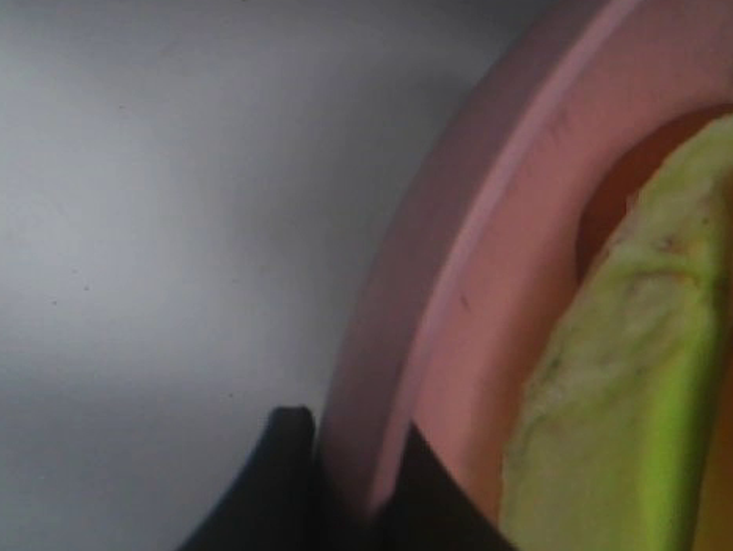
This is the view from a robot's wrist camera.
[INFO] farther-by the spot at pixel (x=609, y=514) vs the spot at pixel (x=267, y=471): 3.6cm
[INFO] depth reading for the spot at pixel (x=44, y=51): 19.8cm
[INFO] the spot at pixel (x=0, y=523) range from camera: 22.0cm
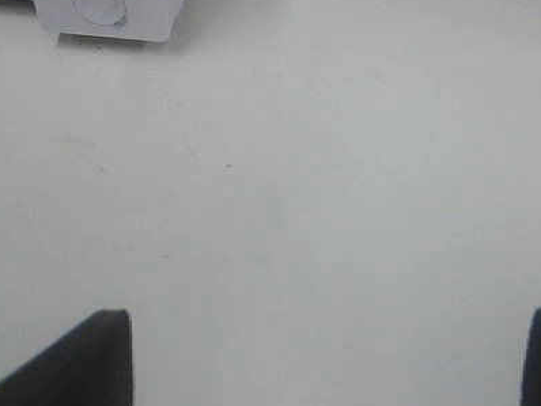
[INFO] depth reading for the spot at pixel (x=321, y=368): 37.5cm
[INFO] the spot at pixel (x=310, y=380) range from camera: 37.2cm
